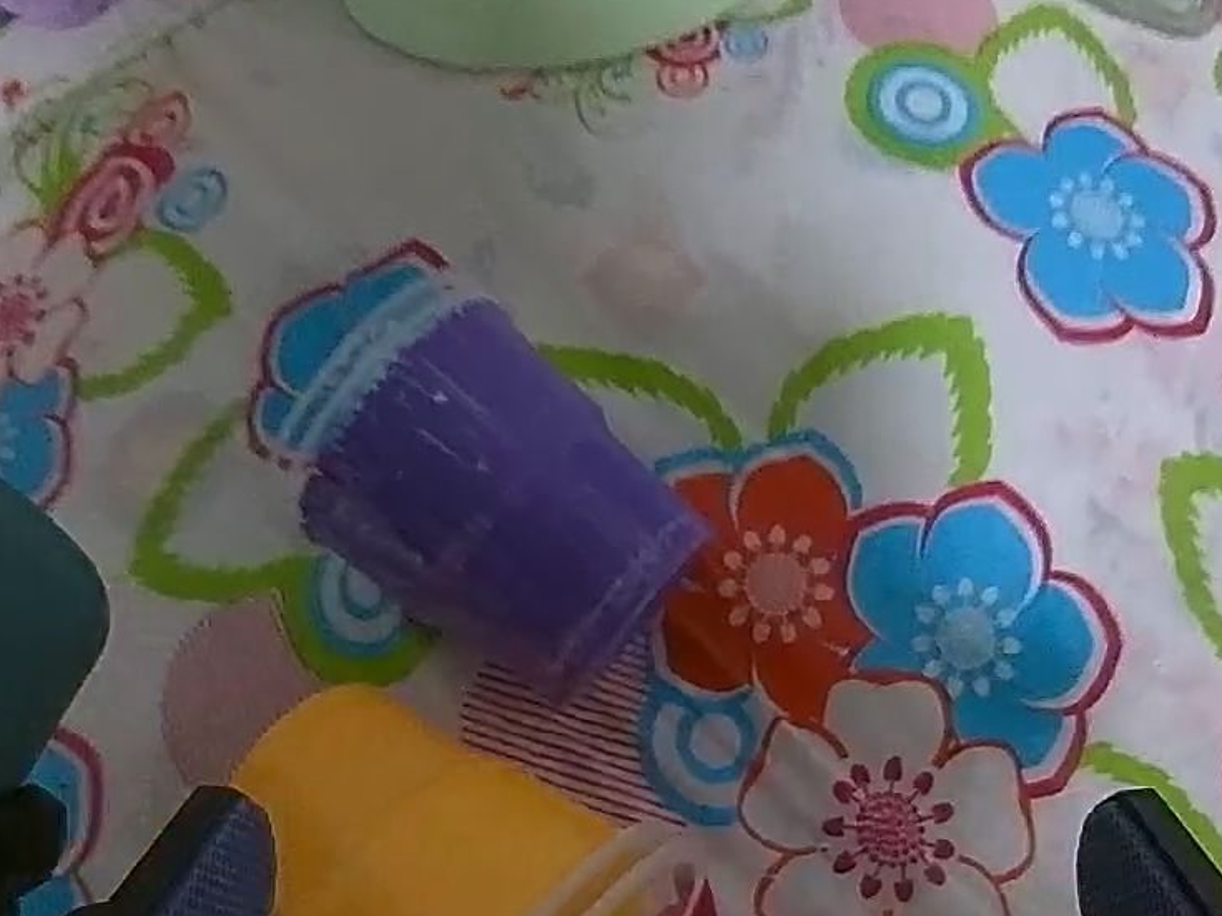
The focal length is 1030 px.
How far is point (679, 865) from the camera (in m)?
0.228
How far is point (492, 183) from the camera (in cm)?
30.4
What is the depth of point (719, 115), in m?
0.311
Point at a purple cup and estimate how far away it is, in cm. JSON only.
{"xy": [482, 491], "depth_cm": 20.1}
